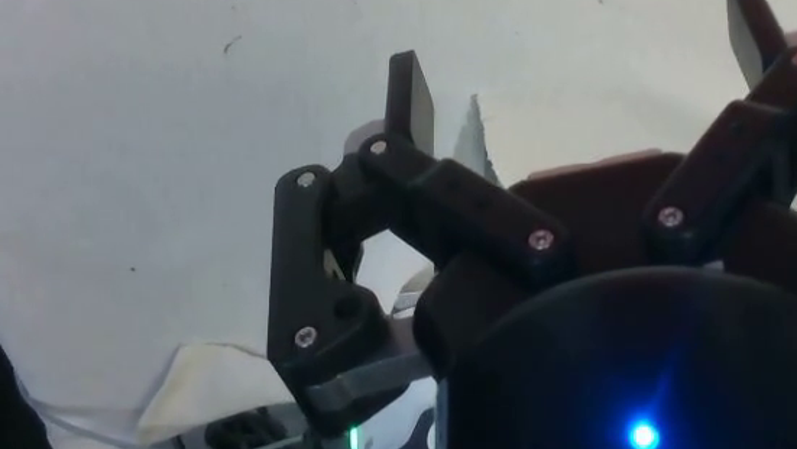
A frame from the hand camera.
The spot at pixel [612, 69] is 0 mm above the table.
